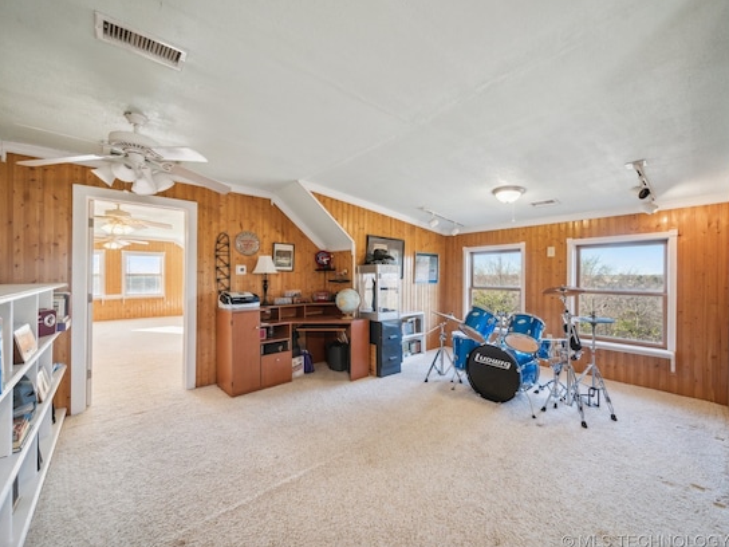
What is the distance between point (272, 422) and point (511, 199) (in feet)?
11.1

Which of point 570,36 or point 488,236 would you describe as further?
point 488,236

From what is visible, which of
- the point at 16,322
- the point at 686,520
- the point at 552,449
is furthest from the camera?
the point at 552,449

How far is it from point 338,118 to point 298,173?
4.50 feet

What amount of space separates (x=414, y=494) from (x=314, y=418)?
1292 mm

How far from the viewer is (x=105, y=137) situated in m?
2.62

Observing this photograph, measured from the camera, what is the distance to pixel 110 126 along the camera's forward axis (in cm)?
238

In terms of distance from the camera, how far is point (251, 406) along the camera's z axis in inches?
125

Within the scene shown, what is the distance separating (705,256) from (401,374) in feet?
12.7

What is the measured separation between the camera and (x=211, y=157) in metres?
2.96

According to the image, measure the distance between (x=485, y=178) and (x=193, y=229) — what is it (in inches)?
134

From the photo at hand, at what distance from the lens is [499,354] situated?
3156 millimetres

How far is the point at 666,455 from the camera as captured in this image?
2.25 meters

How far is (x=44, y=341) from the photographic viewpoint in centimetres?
224

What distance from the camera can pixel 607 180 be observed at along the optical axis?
9.66 ft

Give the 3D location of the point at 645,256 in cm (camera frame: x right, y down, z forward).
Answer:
(368, -22, 374)

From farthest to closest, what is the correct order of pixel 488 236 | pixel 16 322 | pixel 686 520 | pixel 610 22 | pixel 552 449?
pixel 488 236, pixel 552 449, pixel 16 322, pixel 686 520, pixel 610 22

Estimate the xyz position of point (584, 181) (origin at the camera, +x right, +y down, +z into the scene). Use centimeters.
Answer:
(231, -96, 302)

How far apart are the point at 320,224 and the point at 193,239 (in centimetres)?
157

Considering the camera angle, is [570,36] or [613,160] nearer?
[570,36]

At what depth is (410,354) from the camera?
5147 mm

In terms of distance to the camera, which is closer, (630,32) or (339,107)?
(630,32)

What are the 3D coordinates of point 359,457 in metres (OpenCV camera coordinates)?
(-0.02, 1.39, 2.28)
